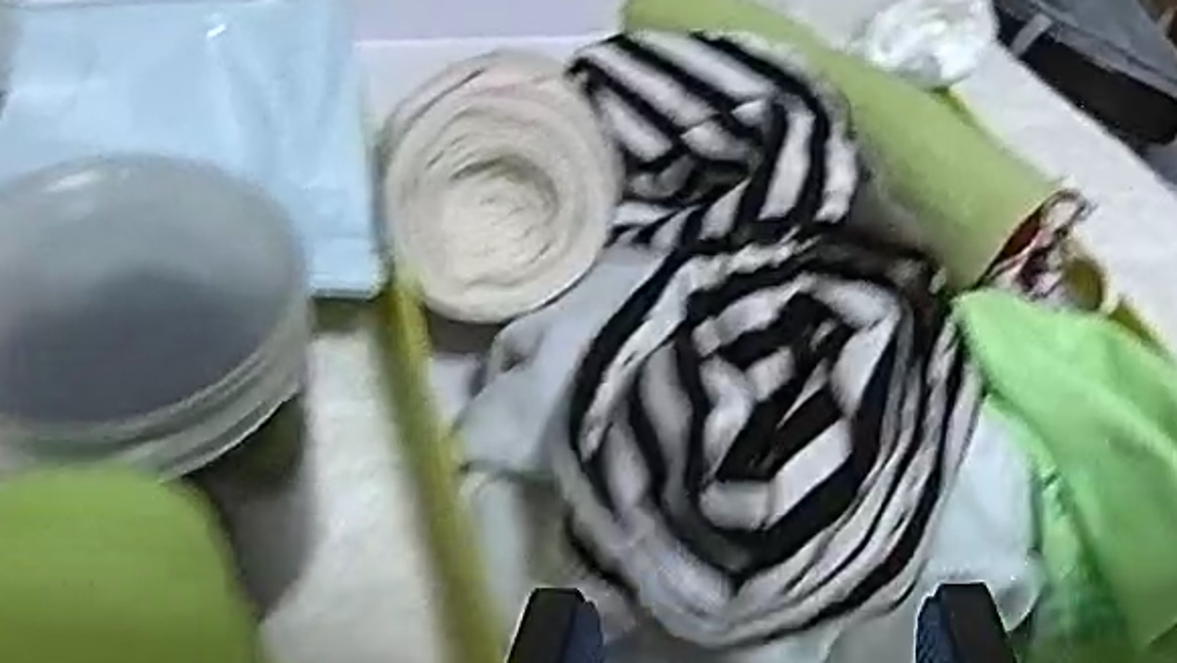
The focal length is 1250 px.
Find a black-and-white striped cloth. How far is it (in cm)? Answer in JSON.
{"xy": [756, 440], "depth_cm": 17.5}
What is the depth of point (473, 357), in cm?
23.9
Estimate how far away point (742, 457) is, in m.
0.17
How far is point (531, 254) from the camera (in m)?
0.23
